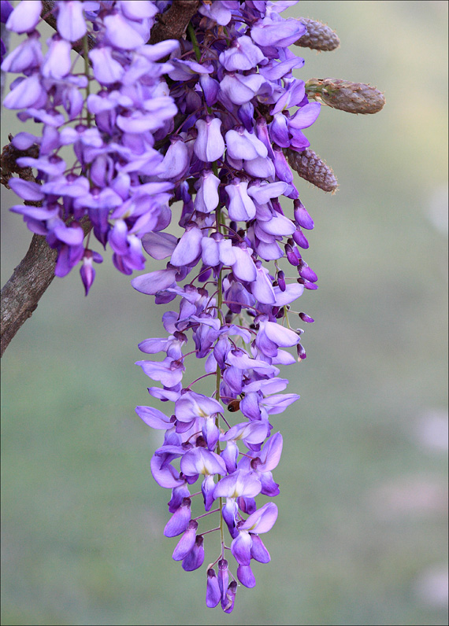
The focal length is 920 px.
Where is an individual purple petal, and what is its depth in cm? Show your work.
Location: (277, 32)
Edge pixels: (251, 34), (306, 30)
Span in pixels = sqrt((306 - 251)^2 + (34 - 30)^2) = 55 px
Physical span ≈ 2.4 cm
Distance = focal length * physical span / span in pixels = 920 * 2.4 / 55 = 40.1 cm
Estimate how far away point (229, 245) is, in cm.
41.4
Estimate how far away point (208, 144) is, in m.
0.411
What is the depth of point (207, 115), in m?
0.418
